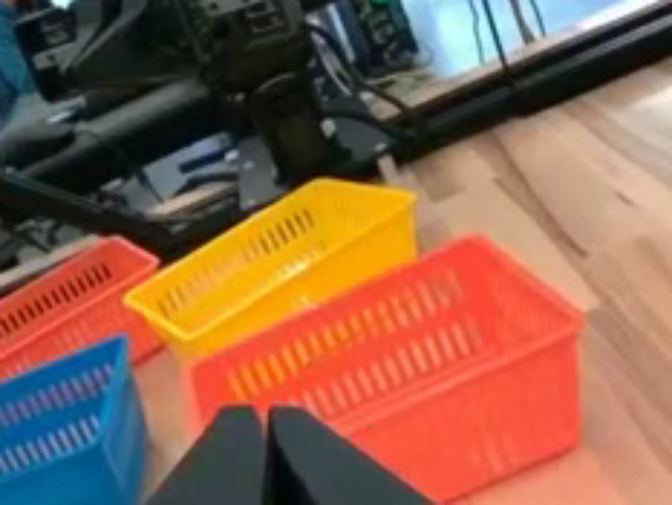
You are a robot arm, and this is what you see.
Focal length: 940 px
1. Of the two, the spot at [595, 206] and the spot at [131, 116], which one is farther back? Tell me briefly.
The spot at [131, 116] is deeper.
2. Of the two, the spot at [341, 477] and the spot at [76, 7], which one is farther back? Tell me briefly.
The spot at [76, 7] is deeper.
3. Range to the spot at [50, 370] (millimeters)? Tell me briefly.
509 millimetres or so.
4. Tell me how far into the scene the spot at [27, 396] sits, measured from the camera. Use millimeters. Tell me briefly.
Maybe 513 millimetres.
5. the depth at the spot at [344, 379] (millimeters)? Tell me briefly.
It's roughly 452 millimetres from the lens.
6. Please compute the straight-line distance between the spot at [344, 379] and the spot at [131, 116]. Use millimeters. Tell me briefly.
~717 millimetres
